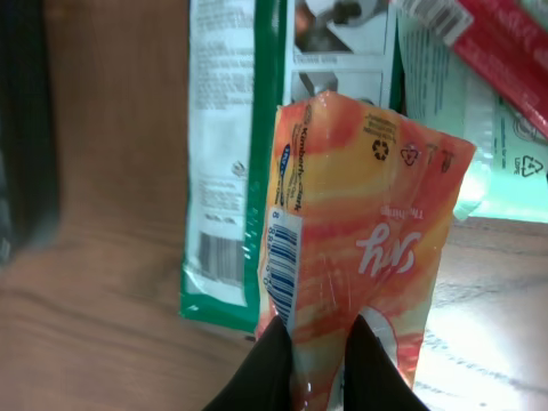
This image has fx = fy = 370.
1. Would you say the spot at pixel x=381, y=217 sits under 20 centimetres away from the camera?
yes
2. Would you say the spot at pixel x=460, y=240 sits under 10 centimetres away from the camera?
no
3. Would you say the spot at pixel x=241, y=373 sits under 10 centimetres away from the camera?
yes
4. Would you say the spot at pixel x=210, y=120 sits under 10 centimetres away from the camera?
no
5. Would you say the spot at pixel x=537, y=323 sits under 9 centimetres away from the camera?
no
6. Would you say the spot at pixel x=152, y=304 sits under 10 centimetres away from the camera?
no
